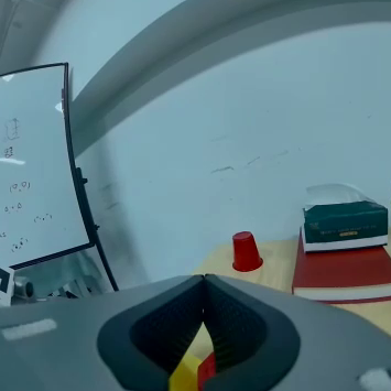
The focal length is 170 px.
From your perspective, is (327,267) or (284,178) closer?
(327,267)

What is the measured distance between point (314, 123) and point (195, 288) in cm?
48.7

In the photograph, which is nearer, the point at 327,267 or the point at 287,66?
the point at 327,267

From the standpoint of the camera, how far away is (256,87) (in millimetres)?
418

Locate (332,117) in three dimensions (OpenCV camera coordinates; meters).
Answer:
(0.360, -0.209, 0.336)

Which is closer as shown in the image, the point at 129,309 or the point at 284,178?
the point at 129,309

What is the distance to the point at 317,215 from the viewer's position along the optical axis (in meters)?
0.26

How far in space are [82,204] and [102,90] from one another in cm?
50.5

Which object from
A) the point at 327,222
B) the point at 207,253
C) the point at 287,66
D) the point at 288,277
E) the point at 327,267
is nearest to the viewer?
the point at 327,267

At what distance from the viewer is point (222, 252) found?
1.526 feet

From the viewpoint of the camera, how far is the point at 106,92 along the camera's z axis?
64.5 centimetres

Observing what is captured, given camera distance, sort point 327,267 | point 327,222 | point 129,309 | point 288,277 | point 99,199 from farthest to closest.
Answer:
point 99,199, point 288,277, point 327,222, point 327,267, point 129,309

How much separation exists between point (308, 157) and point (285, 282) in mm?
323

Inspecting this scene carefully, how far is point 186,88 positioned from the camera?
52.0 cm

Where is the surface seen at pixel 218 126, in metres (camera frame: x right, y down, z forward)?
(0.071, -0.214, 0.494)

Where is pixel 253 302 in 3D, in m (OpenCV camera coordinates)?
(0.028, 0.052, 0.070)

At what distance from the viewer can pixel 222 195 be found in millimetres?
526

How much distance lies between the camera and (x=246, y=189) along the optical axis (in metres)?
0.48

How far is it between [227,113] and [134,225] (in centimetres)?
61.3

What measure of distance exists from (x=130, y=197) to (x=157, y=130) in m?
0.33

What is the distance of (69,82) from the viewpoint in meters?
0.62

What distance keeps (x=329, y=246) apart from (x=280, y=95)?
40.5 centimetres

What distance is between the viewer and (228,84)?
453 millimetres
